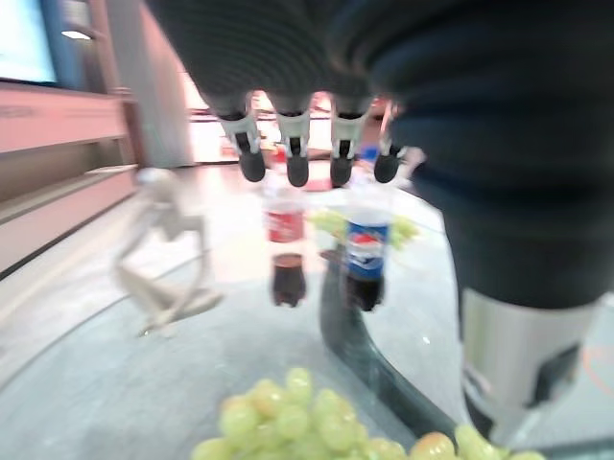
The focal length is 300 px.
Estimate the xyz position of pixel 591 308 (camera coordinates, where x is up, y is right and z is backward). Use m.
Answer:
(-0.010, 0.046, -0.049)

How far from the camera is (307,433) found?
20.7 centimetres

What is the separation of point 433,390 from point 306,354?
0.14 metres

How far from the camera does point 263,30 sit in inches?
2.56

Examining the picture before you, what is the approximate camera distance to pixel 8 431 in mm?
286

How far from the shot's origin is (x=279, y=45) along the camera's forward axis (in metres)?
0.07

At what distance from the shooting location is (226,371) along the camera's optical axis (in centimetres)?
34.8

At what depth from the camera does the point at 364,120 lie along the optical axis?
0.471ft

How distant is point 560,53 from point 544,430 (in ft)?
1.11

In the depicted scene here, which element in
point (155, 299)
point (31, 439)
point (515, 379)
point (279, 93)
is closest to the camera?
point (515, 379)

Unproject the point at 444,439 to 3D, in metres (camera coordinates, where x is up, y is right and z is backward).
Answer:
(-0.136, 0.093, -0.213)

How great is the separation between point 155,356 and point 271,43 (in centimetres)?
39.7

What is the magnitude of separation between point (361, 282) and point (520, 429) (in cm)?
34.7

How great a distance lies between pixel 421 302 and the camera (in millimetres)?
478

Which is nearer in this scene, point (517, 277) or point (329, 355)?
point (517, 277)

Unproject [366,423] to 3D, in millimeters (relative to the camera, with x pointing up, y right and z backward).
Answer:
(-163, 50, -278)

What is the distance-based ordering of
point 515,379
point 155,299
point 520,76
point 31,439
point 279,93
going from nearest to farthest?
point 520,76 → point 515,379 → point 279,93 → point 31,439 → point 155,299

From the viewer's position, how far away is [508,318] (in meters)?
0.06

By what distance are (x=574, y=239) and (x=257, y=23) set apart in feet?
0.23

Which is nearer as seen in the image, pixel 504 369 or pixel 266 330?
pixel 504 369

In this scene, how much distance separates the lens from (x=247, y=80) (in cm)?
8.7

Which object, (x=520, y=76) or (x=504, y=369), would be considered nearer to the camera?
(x=520, y=76)
